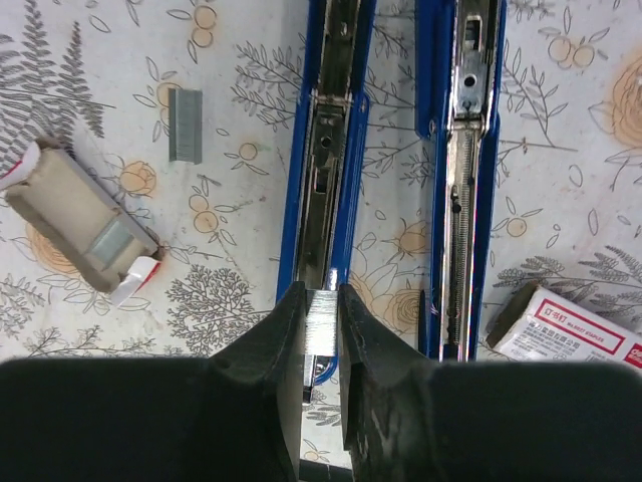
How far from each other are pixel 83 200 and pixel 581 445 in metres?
0.222

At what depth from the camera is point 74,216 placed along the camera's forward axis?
199 mm

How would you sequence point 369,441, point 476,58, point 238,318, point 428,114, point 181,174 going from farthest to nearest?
point 238,318, point 181,174, point 428,114, point 476,58, point 369,441

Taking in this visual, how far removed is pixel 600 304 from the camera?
0.195m

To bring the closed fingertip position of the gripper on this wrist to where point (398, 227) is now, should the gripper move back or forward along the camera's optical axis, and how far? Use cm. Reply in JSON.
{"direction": "forward", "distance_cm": 4.1}

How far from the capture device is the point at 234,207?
0.193m

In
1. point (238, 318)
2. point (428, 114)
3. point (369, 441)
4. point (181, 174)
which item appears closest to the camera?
point (369, 441)

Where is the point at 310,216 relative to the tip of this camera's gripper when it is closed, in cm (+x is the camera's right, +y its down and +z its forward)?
(-0.5, -3.1, 1.4)

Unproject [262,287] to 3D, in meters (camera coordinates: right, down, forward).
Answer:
(-0.033, 0.022, 0.206)

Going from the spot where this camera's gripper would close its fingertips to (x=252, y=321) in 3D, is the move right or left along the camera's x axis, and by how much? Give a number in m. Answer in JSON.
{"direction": "left", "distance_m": 0.038}

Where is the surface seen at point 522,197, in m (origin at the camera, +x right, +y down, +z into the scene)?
(0.092, -0.022, 0.181)

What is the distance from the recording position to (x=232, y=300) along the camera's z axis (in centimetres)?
21.0

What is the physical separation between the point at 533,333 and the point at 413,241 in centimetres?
7.0

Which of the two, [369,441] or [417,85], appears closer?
[369,441]

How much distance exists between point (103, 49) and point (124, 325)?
141 mm

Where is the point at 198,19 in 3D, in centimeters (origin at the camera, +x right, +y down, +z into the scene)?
(-5.5, -9.8, 16.8)

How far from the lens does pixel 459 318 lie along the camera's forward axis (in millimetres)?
173

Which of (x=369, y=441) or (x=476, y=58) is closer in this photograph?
(x=369, y=441)

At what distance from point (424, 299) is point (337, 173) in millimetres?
81

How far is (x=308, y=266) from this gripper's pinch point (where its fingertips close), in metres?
0.022

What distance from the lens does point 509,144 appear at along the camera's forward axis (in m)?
0.174

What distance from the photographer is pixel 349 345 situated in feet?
0.290

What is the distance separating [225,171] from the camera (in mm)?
188

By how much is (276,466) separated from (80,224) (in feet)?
0.592

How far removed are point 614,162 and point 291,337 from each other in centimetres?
17.0

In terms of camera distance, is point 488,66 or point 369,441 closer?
point 369,441

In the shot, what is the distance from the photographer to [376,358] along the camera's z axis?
0.259 feet
